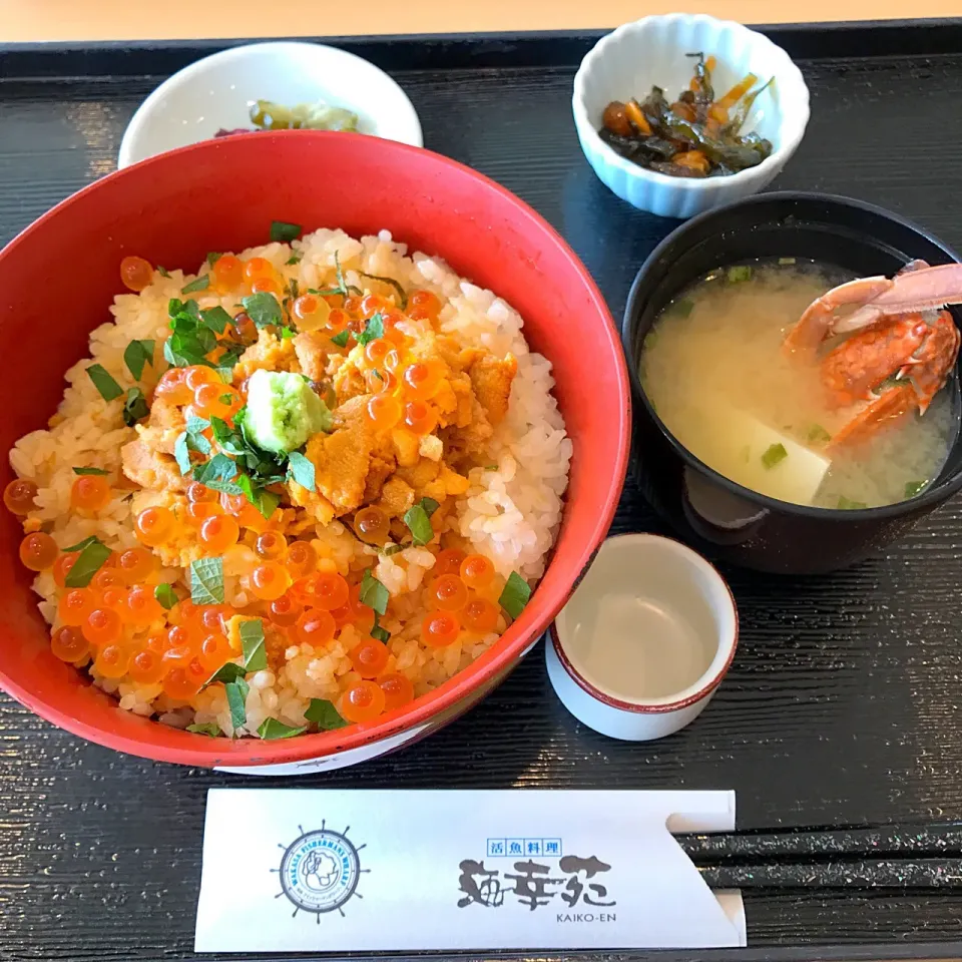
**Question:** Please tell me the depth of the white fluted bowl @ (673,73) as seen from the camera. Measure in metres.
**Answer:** 0.458 metres

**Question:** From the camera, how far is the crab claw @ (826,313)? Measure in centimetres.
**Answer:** 38.9 centimetres

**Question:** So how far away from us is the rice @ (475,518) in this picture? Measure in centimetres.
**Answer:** 35.6 centimetres

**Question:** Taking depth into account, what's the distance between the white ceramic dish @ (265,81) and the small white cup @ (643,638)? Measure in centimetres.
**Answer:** 24.6 centimetres

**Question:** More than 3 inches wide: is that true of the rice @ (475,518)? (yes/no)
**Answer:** Yes

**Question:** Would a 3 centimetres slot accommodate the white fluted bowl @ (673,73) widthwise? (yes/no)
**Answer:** No

